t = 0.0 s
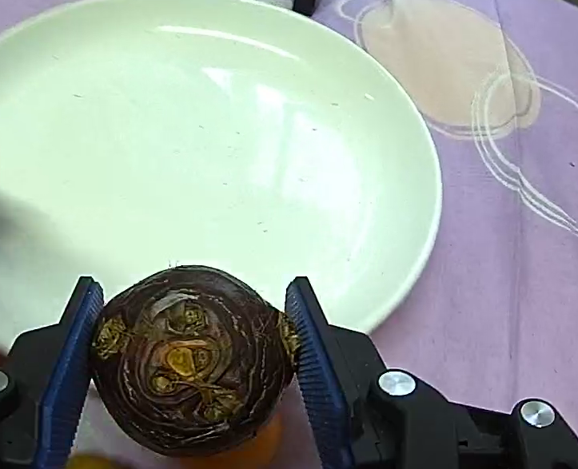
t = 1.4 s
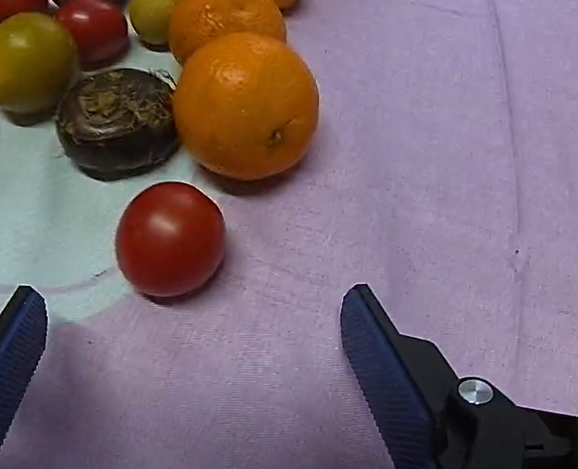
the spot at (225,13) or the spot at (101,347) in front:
spot at (101,347)
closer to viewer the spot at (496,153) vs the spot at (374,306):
spot at (374,306)
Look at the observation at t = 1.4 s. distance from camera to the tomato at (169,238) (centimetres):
12.2
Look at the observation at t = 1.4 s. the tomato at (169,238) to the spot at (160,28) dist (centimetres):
10.4
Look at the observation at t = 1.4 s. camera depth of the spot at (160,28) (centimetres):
18.0
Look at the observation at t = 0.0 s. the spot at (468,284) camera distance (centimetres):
23.6
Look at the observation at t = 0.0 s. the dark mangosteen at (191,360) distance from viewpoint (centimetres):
9.4
